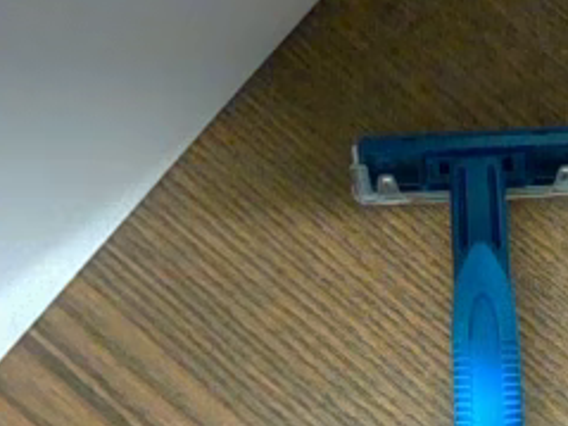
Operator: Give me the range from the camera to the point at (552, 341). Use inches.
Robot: 5 in
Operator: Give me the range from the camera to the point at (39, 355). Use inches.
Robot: 6 in
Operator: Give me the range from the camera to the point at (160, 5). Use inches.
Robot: 4 in
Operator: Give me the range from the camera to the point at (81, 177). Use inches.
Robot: 5 in
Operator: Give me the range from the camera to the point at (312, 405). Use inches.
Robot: 6 in
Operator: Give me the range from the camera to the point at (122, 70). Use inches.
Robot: 4 in
